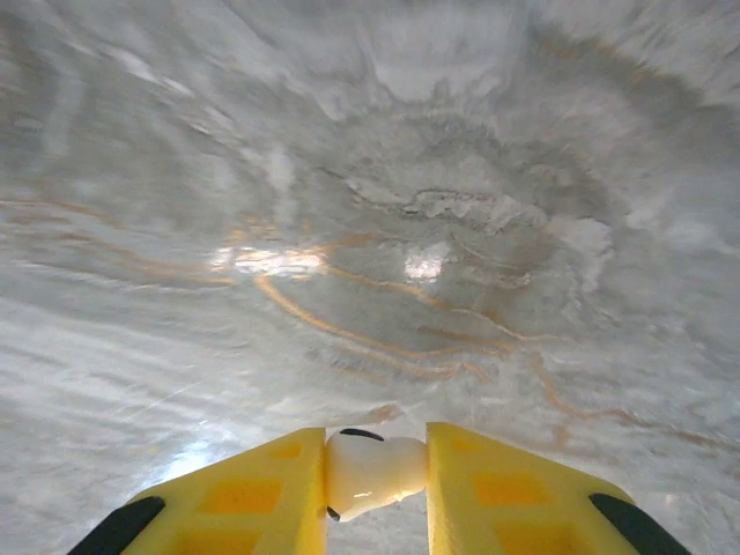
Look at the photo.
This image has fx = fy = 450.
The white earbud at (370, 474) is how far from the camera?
8.4 cm.

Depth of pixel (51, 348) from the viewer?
12.9 cm.

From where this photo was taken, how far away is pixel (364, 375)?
11.6 cm.

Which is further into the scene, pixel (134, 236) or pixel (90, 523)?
Pixel (90, 523).

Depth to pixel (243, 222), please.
9.7 cm.

